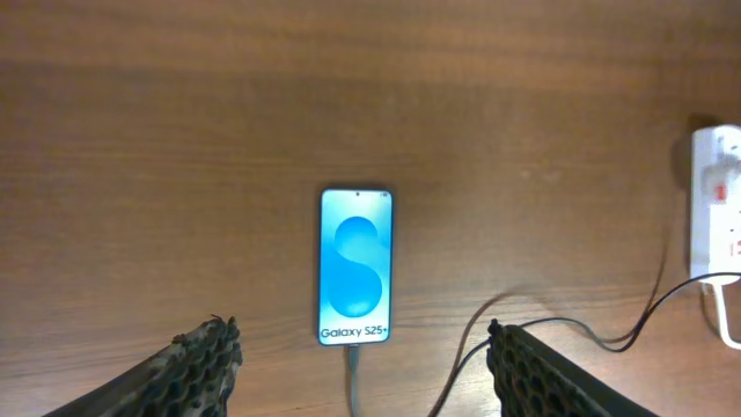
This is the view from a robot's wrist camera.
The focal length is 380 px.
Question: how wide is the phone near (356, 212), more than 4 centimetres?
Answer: Yes.

